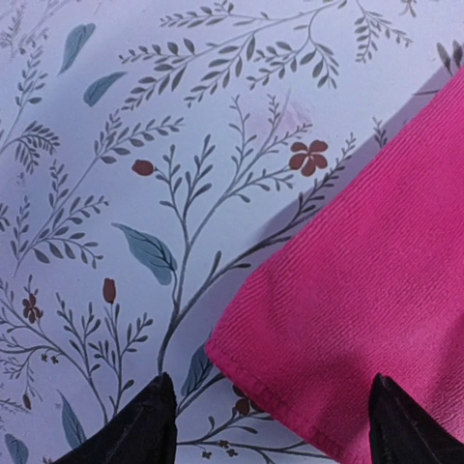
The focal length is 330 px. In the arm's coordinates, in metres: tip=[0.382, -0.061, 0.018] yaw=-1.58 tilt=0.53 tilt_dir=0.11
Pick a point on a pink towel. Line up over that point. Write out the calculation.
Pink towel: at (436, 279)
Spot straight below the gripper: (273, 390)
Offset right in the picture ~ 0.054 m
Offset up in the picture ~ 0.034 m
Picture right, in the arm's axes = (cos(yaw), sin(yaw)) = (cos(-1.58), sin(-1.58)) = (-0.009, -1.000)
Picture up, in the arm's axes = (-sin(yaw), cos(yaw)) = (1.000, -0.009)
Move = offset right * picture right + offset up * picture up = 0.054 * (-0.009, -1.000) + 0.034 * (1.000, -0.009) = (0.034, -0.054) m
Goal = tip + move = (0.382, -0.061) + (0.034, -0.054) = (0.416, -0.115) m
Distance to move = sqrt(0.034**2 + (-0.054)**2) = 0.064 m
Lined up before the move (within 0.02 m)? 0.064 >= 0.02, so no
